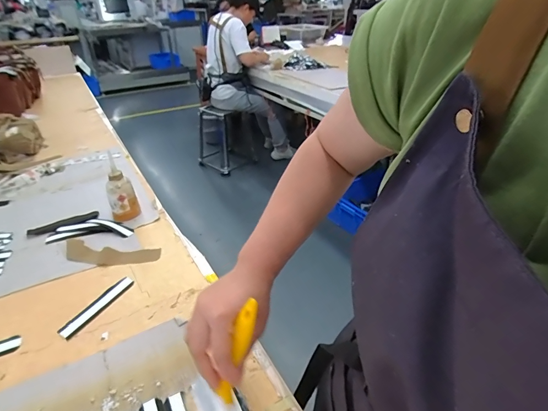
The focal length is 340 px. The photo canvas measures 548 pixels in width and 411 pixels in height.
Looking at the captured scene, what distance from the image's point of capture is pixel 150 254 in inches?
26.82

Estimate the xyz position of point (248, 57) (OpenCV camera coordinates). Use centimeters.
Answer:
(-17.4, -98.5, 227.3)

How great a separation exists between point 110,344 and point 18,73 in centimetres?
150.5

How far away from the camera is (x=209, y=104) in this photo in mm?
2445

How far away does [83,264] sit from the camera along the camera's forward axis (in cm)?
64.8

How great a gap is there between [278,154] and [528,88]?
102.88 inches

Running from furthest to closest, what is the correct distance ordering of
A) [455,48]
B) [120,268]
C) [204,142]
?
[204,142] → [120,268] → [455,48]

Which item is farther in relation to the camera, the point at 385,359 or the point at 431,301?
the point at 385,359

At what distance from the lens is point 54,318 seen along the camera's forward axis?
542 mm

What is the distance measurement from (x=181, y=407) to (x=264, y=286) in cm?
20.9

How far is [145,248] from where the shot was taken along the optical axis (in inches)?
27.47

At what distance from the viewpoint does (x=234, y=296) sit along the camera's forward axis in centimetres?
36.1

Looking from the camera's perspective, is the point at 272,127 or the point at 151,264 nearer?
the point at 151,264

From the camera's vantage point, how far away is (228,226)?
230.8cm

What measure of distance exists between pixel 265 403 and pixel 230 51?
2168 millimetres

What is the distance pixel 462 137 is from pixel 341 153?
214 mm

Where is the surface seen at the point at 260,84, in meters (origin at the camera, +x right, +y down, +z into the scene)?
(-0.092, -0.785, 2.232)

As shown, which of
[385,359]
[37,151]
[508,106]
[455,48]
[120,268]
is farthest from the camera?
[37,151]

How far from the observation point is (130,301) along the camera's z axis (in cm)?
57.3

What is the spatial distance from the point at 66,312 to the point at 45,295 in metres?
0.075

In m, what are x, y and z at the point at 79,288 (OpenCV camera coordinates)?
(-0.355, 0.151, 0.599)

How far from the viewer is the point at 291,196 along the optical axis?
40.6 centimetres

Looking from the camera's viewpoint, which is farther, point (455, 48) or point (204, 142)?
point (204, 142)
